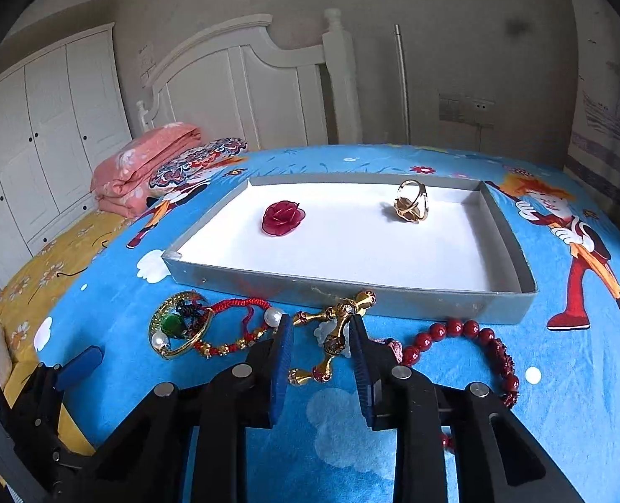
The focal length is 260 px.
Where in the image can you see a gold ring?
(413, 201)

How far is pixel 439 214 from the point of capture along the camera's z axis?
0.24 m

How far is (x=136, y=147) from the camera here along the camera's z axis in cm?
88.4

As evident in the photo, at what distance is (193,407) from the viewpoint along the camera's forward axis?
0.198 ft

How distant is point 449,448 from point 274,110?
1.04m

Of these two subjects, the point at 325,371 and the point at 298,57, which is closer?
the point at 325,371

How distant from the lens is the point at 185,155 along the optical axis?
833 mm

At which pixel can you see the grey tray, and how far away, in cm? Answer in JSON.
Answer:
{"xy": [426, 303], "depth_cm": 14.0}

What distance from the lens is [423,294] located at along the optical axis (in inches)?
5.31

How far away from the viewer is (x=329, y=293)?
0.16m

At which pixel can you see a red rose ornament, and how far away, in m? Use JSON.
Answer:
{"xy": [283, 217], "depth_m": 0.251}

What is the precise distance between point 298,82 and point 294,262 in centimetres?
80.9

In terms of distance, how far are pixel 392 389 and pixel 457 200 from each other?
25.4cm

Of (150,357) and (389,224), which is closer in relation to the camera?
(150,357)

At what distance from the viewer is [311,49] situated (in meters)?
0.66

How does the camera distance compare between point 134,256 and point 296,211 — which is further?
point 134,256

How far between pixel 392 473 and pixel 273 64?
3.454 feet

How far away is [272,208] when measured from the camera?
257mm

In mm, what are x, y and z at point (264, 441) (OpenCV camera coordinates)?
(-25, 100, 108)

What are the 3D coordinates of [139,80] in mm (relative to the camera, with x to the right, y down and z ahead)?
(-1248, -1252, 1245)
